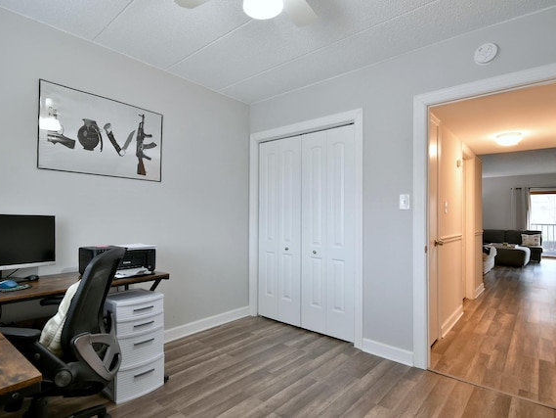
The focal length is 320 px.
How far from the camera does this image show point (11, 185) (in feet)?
7.26

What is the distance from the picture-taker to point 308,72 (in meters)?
3.16

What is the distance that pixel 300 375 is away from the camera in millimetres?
2494

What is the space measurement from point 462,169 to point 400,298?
8.99 ft

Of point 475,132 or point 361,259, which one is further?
point 475,132

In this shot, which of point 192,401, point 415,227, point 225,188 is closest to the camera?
point 192,401

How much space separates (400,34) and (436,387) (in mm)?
2614

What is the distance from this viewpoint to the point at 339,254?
323 cm

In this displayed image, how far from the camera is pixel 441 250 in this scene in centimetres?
344

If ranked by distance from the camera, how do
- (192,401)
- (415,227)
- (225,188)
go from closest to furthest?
(192,401) → (415,227) → (225,188)

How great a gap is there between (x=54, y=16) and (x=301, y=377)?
3.20 metres

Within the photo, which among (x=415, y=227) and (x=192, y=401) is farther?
(x=415, y=227)

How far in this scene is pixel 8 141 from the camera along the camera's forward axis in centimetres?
221

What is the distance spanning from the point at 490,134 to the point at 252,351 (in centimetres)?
388

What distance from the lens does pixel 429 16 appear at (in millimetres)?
2279

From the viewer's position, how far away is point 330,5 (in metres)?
2.16

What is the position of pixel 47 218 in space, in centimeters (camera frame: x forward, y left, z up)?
(223, 163, -7)

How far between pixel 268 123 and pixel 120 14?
1.90 m

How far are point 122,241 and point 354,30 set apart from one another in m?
2.54

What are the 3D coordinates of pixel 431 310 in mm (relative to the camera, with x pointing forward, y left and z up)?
(3014, -1399, -930)

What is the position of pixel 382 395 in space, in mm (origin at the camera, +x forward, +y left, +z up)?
(2233, -710, -1272)

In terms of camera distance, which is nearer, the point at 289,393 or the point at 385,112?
the point at 289,393

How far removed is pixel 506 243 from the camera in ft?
30.3
